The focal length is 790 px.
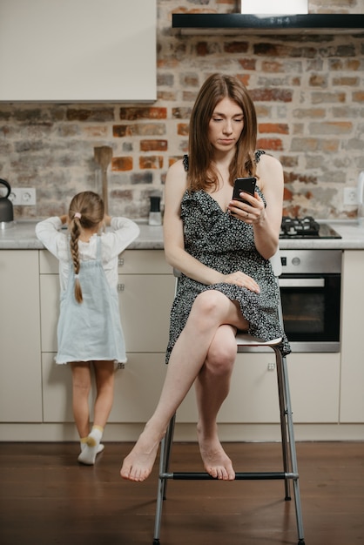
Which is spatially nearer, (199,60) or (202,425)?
(202,425)

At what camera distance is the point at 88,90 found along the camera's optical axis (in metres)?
3.60

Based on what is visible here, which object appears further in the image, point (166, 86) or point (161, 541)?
point (166, 86)

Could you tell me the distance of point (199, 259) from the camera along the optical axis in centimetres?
279

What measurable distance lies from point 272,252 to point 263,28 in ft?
4.17

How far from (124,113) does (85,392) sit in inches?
55.8

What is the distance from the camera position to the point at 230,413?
350 cm

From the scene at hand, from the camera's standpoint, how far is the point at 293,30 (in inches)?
146

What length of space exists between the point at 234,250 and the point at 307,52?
154 centimetres

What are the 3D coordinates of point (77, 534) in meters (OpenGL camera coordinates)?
(-0.35, -0.88, -2.65)

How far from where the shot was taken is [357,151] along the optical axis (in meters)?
3.94

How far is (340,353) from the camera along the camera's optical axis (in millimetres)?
3451

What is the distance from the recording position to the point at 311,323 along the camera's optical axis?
3443 mm

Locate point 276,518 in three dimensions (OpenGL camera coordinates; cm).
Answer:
(33, -87, -279)

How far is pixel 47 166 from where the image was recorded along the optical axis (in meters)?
3.96

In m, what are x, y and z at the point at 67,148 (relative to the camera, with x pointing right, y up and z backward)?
(-0.57, 0.62, -3.95)

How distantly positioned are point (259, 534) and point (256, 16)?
7.07 ft

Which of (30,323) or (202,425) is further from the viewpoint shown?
(30,323)

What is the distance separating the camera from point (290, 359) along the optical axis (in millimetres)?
3457

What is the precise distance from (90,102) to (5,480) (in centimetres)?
177

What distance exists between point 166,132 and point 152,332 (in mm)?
1067
